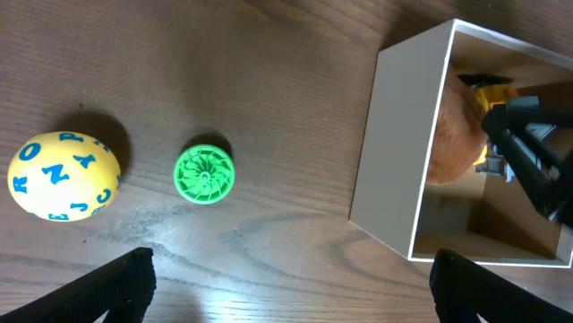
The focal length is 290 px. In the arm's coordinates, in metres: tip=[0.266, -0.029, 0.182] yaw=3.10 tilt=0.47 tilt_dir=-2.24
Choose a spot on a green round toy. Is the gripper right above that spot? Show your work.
Green round toy: pixel (205, 172)
Spot straight below the gripper: (231, 185)
Offset right in the picture ≈ -0.022 m
Offset up in the picture ≈ 0.012 m
Picture right, in the arm's axes = (cos(yaw), sin(yaw)) = (cos(3.10), sin(3.10)) = (-0.999, 0.042)
Picture up, in the arm's axes = (-sin(yaw), cos(yaw)) = (-0.042, -0.999)
Move = offset right × picture right + offset up × picture up = -0.022 × (-0.999, 0.042) + 0.012 × (-0.042, -0.999) = (0.021, -0.013) m
New position = tip + move = (0.266, -0.029) + (0.021, -0.013) = (0.287, -0.042) m
Length of the move = √(0.021² + (-0.013)²) = 0.025 m
Lined up (within 0.02 m)? 0.025 ≥ 0.02, so no
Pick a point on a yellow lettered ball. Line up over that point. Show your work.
Yellow lettered ball: pixel (62, 175)
Spot straight below the gripper: (231, 185)
Offset right in the picture ≈ -0.113 m
Offset up in the picture ≈ 0.016 m
Picture right, in the arm's axes = (cos(yaw), sin(yaw)) = (cos(3.10), sin(3.10)) = (-0.999, 0.042)
Picture up, in the arm's axes = (-sin(yaw), cos(yaw)) = (-0.042, -0.999)
Move = offset right × picture right + offset up × picture up = -0.113 × (-0.999, 0.042) + 0.016 × (-0.042, -0.999) = (0.112, -0.021) m
New position = tip + move = (0.266, -0.029) + (0.112, -0.021) = (0.378, -0.050) m
Length of the move = √(0.112² + (-0.021)²) = 0.114 m
Lined up before moving (within 0.02 m)? 0.114 ≥ 0.02, so no
